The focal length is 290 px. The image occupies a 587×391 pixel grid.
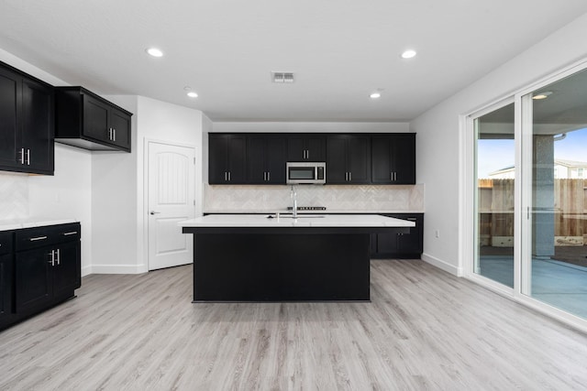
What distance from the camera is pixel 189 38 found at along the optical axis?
275 cm

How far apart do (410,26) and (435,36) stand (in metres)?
0.33

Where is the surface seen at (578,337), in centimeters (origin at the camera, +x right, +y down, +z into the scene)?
(231, 116, 232)

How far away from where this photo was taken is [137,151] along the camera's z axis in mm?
4336

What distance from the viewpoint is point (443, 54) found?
120 inches

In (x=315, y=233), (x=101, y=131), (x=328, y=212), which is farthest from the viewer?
(x=328, y=212)

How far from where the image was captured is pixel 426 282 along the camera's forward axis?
388 centimetres

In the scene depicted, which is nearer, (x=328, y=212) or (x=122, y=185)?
(x=122, y=185)

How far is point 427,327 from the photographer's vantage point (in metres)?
2.53

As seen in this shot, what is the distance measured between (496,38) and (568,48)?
567 mm

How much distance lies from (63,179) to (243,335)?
10.9ft

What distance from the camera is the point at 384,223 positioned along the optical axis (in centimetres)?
284

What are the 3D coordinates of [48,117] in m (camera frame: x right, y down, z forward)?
(-2.75, -0.88, 3.21)

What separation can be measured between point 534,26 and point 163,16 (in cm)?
322

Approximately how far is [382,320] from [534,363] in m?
1.08

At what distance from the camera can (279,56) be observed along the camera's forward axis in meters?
3.10

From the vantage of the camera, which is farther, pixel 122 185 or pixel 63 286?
pixel 122 185

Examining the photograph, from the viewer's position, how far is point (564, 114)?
106 inches

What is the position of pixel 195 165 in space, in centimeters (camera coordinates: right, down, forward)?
(-172, -53, 504)

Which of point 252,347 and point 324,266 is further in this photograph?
point 324,266

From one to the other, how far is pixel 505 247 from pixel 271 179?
381 centimetres

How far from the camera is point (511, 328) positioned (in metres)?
2.50

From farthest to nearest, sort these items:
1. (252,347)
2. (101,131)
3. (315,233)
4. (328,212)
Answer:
(328,212), (101,131), (315,233), (252,347)
